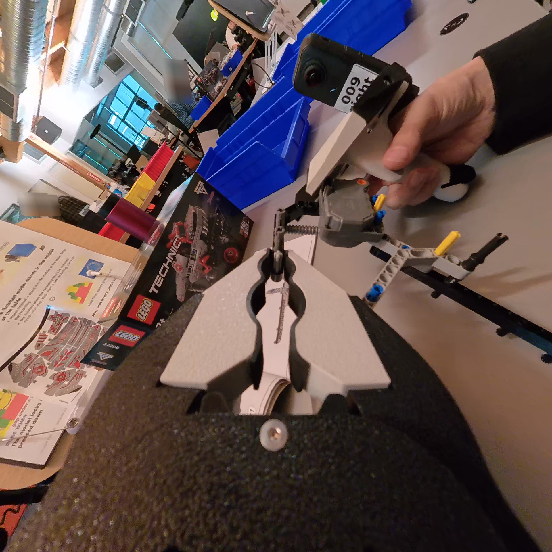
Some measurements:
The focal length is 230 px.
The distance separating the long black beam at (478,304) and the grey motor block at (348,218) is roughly 97 millimeters.
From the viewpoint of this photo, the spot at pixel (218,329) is 80 millimeters away.
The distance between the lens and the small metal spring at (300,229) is 157 millimeters.
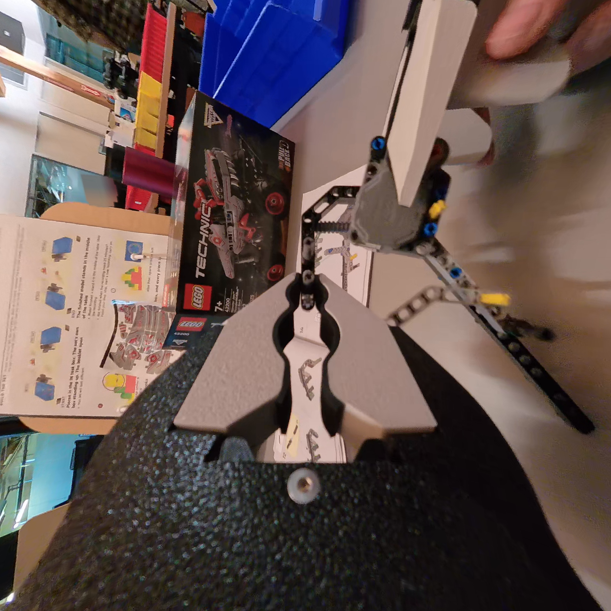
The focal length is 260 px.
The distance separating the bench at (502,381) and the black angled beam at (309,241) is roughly 149 millimeters.
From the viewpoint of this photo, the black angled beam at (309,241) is 143 millimeters away.
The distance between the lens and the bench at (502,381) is 167 millimeters.
